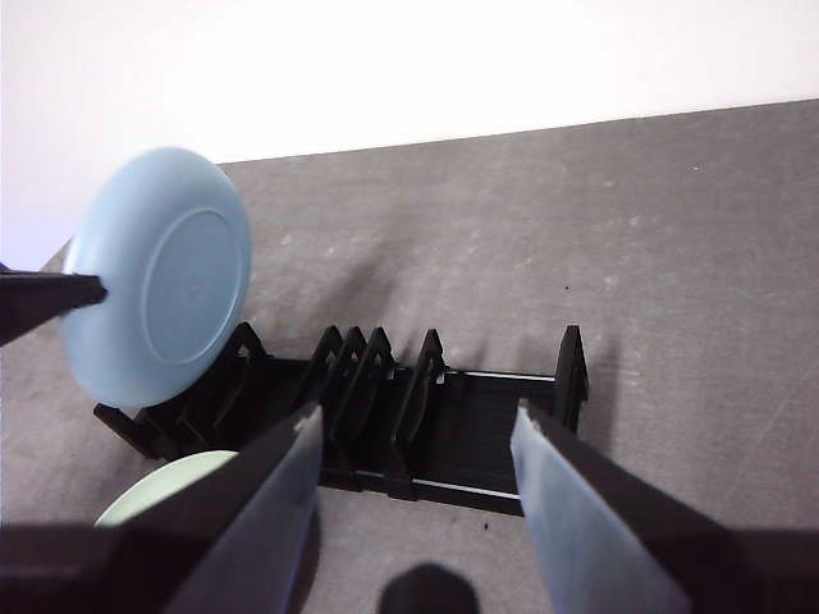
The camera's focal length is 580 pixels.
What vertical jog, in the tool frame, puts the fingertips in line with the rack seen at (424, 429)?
down by 7.5 inches

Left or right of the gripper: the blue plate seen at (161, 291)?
left

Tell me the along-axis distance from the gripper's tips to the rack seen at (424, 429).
around 11.2 inches

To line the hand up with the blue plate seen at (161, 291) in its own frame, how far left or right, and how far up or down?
left by 7.0 inches / down by 2.5 inches

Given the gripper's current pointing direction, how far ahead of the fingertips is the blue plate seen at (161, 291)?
around 10.3 inches

